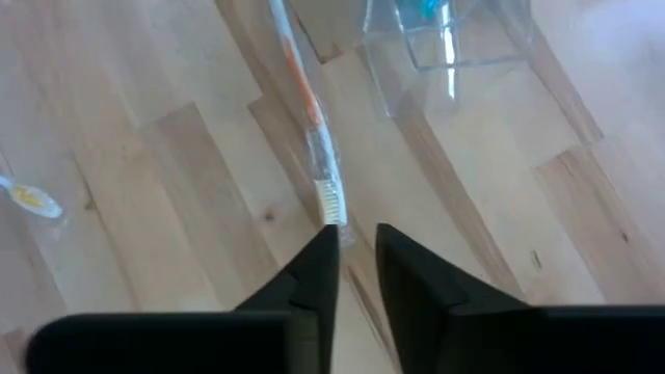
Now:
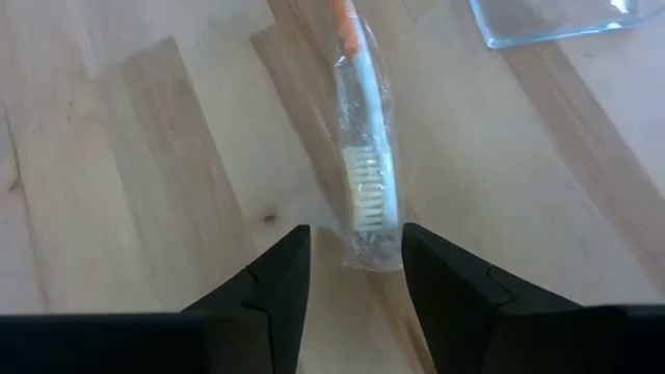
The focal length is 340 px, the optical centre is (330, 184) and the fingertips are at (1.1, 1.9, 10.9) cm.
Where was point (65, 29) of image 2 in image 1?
[111, 94]
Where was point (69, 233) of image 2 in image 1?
[136, 235]
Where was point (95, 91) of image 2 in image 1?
[140, 139]
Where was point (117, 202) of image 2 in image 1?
[168, 212]
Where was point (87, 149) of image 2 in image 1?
[141, 178]
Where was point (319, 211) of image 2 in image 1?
[299, 212]
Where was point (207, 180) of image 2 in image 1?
[227, 196]
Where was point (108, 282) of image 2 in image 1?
[170, 263]
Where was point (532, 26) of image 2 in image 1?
[410, 105]
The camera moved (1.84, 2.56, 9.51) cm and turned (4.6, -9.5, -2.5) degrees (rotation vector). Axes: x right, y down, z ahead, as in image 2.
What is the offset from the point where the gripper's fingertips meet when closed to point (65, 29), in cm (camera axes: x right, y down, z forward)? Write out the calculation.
In image 1: (111, 94)
Lens distortion: small
With the camera's turn undone = (111, 94) rotated by (-4.6, 9.5, 2.5) degrees = (190, 122)
Disparity in x = 190 - 65 = 125 px
Pixels from centre = 190 - 330 = -140 px
Depth = (focal length * move right - pixels from centre * move ahead) / disparity = (340 * 1.84 - (-140) * 9.51) / 125 = (625.6 - (-1331.4)) / 125 = 1957 / 125 = 15.7 cm
Right of the camera ~ -12.4 cm
Down from the camera ~ -7.3 cm
From the fingertips = (right, down, depth) - fingertips = (-12.4, -7.3, 15.7) - (1.1, 1.9, 10.9) = (-13.5, -9.2, 4.8) cm
Would the fingertips close on that exact spot? no
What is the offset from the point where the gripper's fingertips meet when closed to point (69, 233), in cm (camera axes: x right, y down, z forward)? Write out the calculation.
In image 1: (136, 235)
Lens distortion: small
With the camera's turn undone = (136, 235) rotated by (-4.6, 9.5, 2.5) degrees = (200, 252)
Disparity in x = 200 - 69 = 131 px
Pixels from centre = 200 - 330 = -130 px
Depth = (focal length * move right - pixels from centre * move ahead) / disparity = (340 * 1.84 - (-130) * 9.51) / 131 = (625.6 - (-1236.3)) / 131 = 1861.9 / 131 = 14.2 cm
Right of the camera ~ -11.1 cm
Down from the camera ~ 2.1 cm
From the fingertips = (right, down, depth) - fingertips = (-11.1, 2.1, 14.2) - (1.1, 1.9, 10.9) = (-12.2, 0.2, 3.3) cm
Would the fingertips close on that exact spot? no
